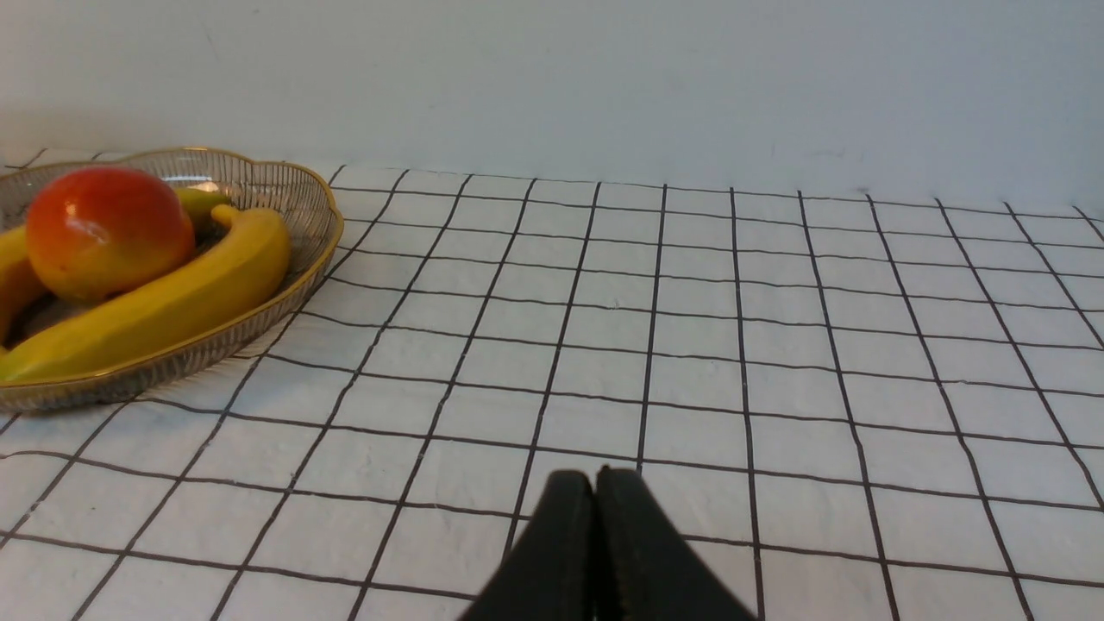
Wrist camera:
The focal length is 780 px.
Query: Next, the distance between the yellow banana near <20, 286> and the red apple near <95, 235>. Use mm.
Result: 67 mm.
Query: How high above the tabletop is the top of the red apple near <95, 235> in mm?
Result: 74 mm.
